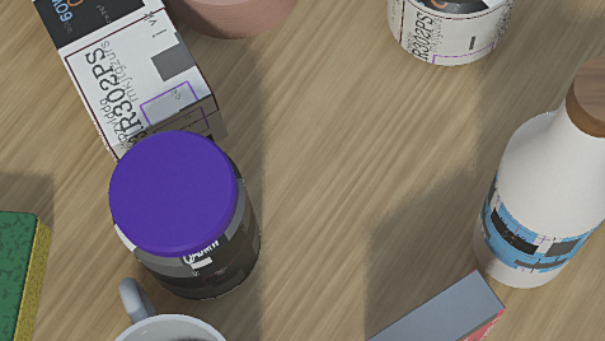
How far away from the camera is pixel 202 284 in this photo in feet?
1.821

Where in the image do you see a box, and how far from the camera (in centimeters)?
(431, 335), 49.8 centimeters

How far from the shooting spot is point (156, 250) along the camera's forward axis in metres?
0.495

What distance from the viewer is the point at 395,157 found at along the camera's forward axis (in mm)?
624

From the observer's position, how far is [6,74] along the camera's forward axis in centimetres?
66.1

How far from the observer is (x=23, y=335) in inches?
22.86

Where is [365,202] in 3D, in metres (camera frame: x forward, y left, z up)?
(0.615, -0.041, -0.021)

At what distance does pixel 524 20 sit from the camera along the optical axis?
2.140 feet

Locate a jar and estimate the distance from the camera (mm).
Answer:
[184,214], 499 mm

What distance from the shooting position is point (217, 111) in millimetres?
594

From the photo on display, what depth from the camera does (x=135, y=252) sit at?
0.514 m
